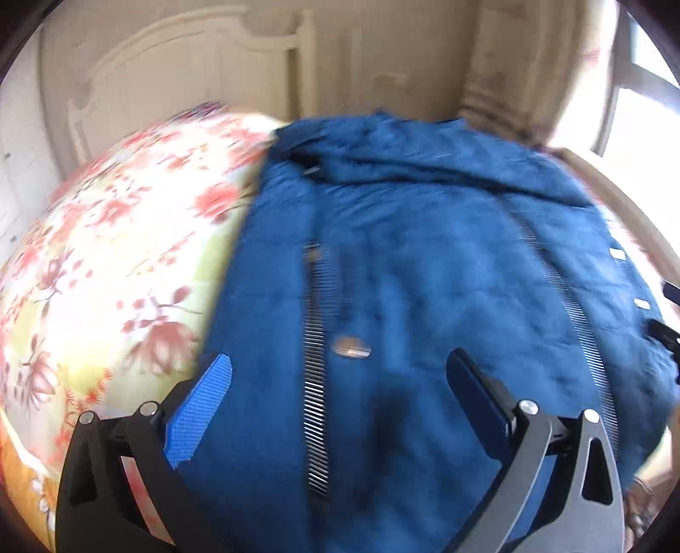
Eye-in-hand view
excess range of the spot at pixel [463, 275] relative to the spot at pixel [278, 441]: 59 mm
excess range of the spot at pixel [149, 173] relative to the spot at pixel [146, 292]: 74 mm
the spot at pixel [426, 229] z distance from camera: 189 mm
